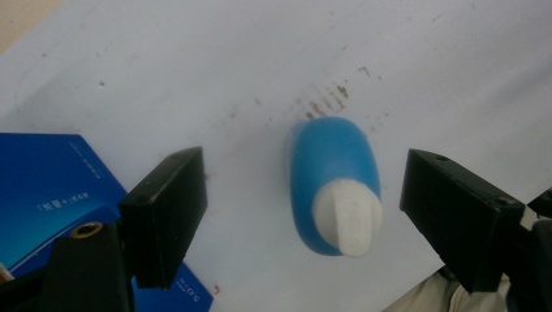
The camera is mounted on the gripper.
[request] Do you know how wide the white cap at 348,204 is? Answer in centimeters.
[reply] The white cap at 348,204 measures 3.3 cm across.
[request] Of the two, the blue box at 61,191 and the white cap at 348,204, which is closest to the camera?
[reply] The blue box at 61,191 and the white cap at 348,204 differ in depth, and the closer of them is the white cap.
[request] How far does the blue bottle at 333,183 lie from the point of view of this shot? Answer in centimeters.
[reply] From the lens, the blue bottle at 333,183 is about 14.2 cm away.
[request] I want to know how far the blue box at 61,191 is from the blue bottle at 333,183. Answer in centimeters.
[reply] The direct distance between the blue box at 61,191 and the blue bottle at 333,183 works out to 23.2 cm.
